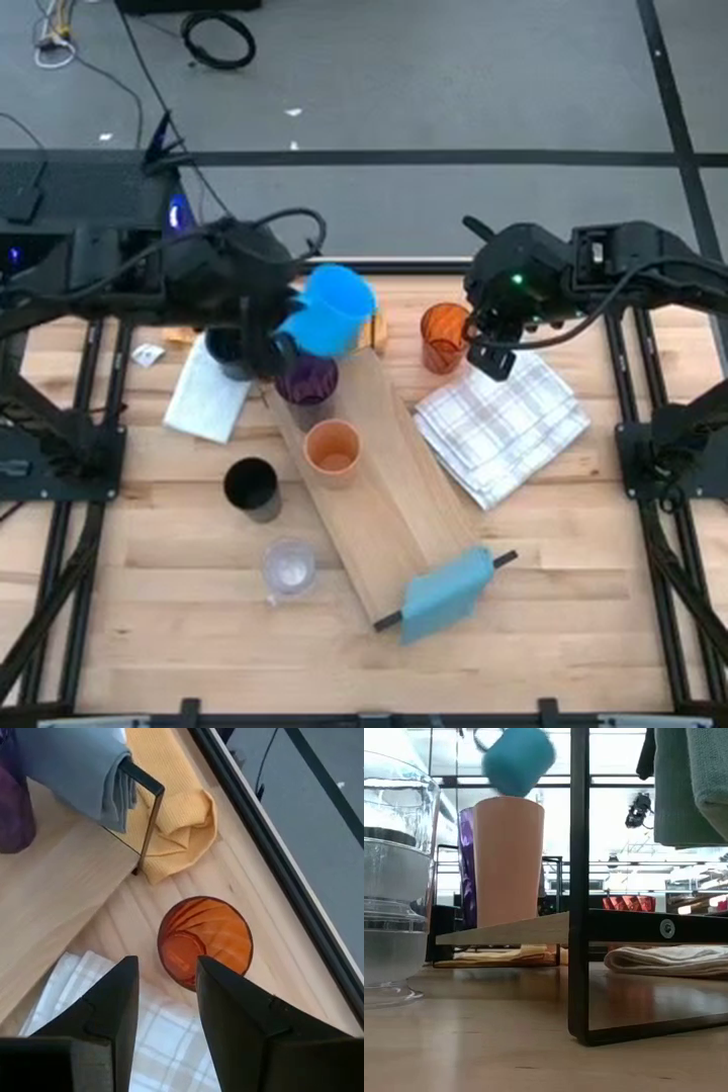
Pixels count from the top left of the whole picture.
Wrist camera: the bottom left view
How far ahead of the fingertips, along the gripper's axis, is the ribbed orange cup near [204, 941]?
about 26.9 centimeters
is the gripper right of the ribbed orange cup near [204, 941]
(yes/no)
no
